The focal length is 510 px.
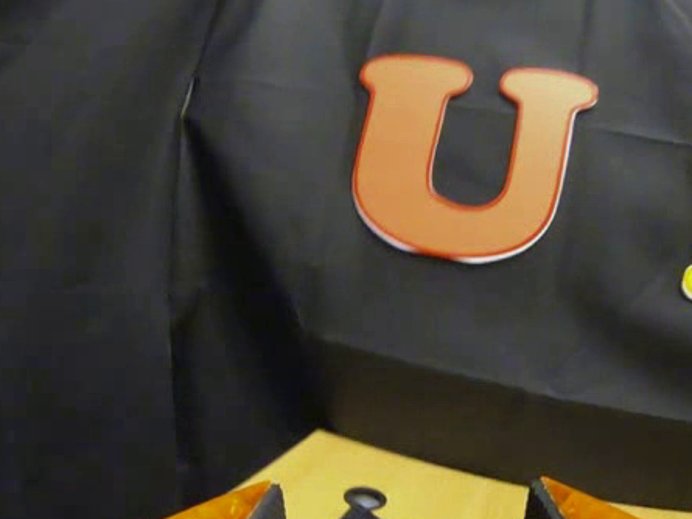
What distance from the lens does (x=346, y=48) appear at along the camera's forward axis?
0.671 meters

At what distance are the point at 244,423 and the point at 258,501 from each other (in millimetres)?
730

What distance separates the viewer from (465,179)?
1.985ft

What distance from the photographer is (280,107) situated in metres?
0.673

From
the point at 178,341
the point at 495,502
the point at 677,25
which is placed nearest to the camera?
the point at 677,25

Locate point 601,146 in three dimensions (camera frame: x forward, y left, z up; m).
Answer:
(0.536, -0.305, 0.162)

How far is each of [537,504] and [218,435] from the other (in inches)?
31.20

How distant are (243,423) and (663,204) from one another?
74.6cm

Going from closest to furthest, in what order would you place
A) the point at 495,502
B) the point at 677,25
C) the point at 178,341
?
the point at 677,25
the point at 495,502
the point at 178,341

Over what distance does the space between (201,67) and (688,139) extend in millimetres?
696

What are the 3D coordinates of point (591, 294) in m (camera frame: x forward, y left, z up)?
(0.543, -0.293, -0.046)

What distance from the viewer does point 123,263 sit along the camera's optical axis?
2.217ft

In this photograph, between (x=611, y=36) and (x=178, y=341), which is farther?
(x=178, y=341)

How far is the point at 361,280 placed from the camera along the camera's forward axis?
658mm

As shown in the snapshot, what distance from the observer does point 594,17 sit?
53.5cm

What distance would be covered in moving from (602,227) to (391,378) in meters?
0.359

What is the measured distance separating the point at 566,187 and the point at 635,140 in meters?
0.113

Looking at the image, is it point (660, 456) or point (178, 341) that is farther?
point (178, 341)

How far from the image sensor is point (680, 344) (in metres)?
0.496

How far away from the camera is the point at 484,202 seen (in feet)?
1.957

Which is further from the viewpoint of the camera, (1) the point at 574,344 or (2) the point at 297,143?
(2) the point at 297,143

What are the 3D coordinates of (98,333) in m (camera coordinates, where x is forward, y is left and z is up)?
(0.664, 0.368, -0.116)

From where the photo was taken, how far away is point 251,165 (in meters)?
0.687
